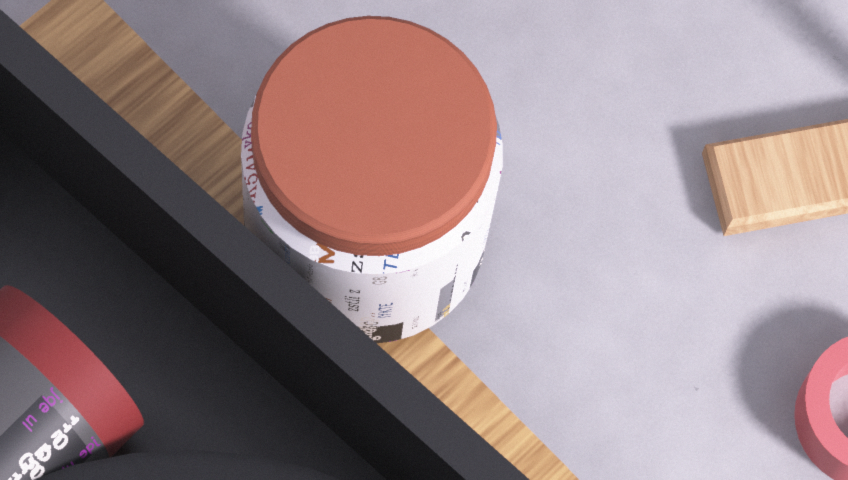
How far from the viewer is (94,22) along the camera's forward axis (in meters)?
0.876

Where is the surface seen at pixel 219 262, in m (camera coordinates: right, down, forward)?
(-0.061, 0.007, 0.773)

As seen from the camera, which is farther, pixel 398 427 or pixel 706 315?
pixel 706 315

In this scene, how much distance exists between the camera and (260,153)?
76.2 cm

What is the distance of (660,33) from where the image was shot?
0.886 m

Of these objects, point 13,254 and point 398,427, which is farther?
point 13,254

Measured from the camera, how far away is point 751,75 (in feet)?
2.894

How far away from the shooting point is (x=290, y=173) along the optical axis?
0.760 metres

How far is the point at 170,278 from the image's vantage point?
32.90 inches

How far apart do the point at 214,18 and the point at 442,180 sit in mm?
152

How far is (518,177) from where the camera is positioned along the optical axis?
86.5cm

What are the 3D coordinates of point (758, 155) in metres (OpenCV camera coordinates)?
(0.110, -0.028, 0.859)

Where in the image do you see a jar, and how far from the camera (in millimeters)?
[374,170], 761 millimeters

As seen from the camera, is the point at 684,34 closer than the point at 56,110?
No

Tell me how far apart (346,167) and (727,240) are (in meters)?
0.160

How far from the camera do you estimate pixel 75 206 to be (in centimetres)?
85.0

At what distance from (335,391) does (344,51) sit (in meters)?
0.103

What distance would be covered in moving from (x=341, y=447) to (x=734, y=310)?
137 millimetres
